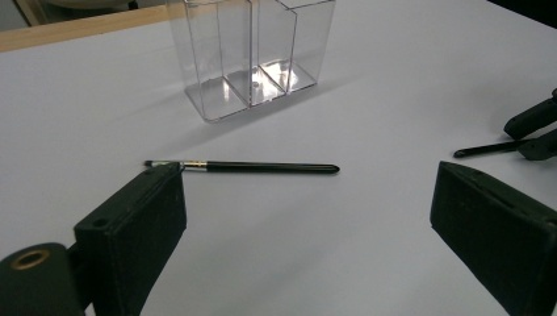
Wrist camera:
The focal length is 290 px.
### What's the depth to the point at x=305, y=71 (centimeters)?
about 27.4 centimeters

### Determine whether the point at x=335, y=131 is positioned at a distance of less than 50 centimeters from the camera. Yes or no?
yes

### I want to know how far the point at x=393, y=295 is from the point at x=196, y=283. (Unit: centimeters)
about 11.7 centimeters

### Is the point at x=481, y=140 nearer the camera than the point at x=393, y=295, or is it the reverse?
the point at x=393, y=295

